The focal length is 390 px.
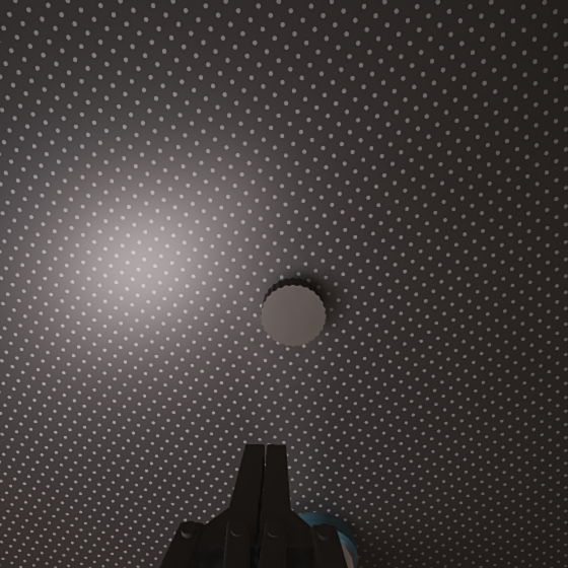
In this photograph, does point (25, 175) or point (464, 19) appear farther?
point (25, 175)

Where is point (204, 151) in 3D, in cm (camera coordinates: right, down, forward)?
(-6.4, -10.6, 31.4)

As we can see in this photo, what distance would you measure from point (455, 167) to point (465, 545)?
1.285ft

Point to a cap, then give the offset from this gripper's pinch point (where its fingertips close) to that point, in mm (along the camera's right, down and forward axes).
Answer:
[293,311], offset (15, -50, 166)

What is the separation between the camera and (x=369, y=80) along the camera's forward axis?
11.78 inches

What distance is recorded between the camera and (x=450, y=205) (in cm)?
32.4

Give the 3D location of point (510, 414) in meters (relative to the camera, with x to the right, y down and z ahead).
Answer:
(0.218, 0.125, 0.377)

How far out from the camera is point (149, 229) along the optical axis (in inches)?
13.05

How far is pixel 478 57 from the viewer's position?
294 millimetres

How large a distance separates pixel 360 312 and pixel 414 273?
0.189 ft

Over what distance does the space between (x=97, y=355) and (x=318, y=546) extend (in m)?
0.31

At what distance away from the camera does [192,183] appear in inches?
12.63

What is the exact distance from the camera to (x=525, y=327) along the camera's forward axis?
352 mm

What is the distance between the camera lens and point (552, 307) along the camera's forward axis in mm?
347

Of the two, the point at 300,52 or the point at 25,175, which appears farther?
the point at 25,175

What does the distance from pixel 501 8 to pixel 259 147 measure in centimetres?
20.2

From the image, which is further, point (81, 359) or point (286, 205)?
point (81, 359)

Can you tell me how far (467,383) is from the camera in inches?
14.50
